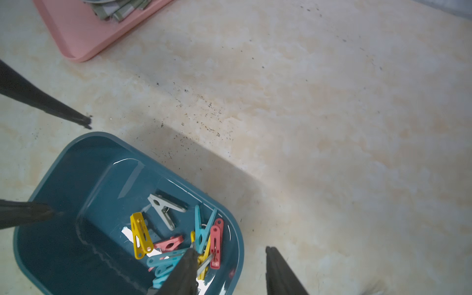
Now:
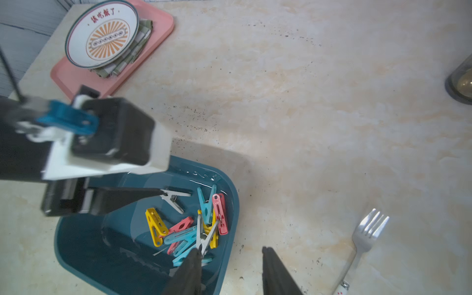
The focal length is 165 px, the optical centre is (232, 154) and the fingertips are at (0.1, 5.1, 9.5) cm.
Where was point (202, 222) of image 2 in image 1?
[194, 250]
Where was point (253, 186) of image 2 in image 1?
[258, 221]
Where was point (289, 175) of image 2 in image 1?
[301, 220]
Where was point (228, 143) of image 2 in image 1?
[240, 160]
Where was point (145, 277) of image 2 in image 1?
[119, 291]
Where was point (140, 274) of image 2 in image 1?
[114, 286]
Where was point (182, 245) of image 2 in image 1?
[166, 269]
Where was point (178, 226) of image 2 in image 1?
[166, 244]
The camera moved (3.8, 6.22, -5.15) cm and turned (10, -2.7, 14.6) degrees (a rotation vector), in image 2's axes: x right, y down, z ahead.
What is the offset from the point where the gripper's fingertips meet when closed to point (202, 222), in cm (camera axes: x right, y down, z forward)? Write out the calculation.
Same point in image 1: (194, 250)
Lens distortion: small
Without the rotation = (194, 250) rotated by (-10, 2.7, -14.6) degrees = (230, 299)
Parallax in y = 299 − 222 = 77 px
Pixels from centre = 299 − 154 = 145 px
Depth = (focal length × move down − pixels from centre × move ahead) ÷ parallax = (165 × 6.22 − 145 × (-5.15)) ÷ 77 = (1026.3 − (-746.75)) ÷ 77 = 1773.05 ÷ 77 = 23.0 cm
Right of the camera ≈ -4.2 cm
Down from the camera ≈ 8.8 cm
From the fingertips = (right, down, depth) − fingertips = (-4.2, 8.8, 23.0) − (0.1, 5.1, 9.5) = (-4.3, 3.7, 13.5) cm
Would the fingertips close on that exact spot? no
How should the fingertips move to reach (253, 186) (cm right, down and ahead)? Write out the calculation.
Same point in image 1: (258, 221)
Lens distortion: small
Without the rotation = (258, 221) rotated by (-10, 2.7, -14.6) degrees = (290, 247)
Parallax in y = 247 − 186 = 61 px
Pixels from centre = 247 − 154 = 93 px
Depth = (focal length × move down − pixels from centre × move ahead) ÷ parallax = (165 × 6.22 − 93 × (-5.15)) ÷ 61 = (1026.3 − (-478.95)) ÷ 61 = 1505.25 ÷ 61 = 24.7 cm
Right of the camera ≈ 3.1 cm
Down from the camera ≈ 4.5 cm
From the fingertips = (right, down, depth) − fingertips = (3.1, 4.5, 24.7) − (0.1, 5.1, 9.5) = (3.0, -0.6, 15.2) cm
Would the fingertips close on that exact spot? no
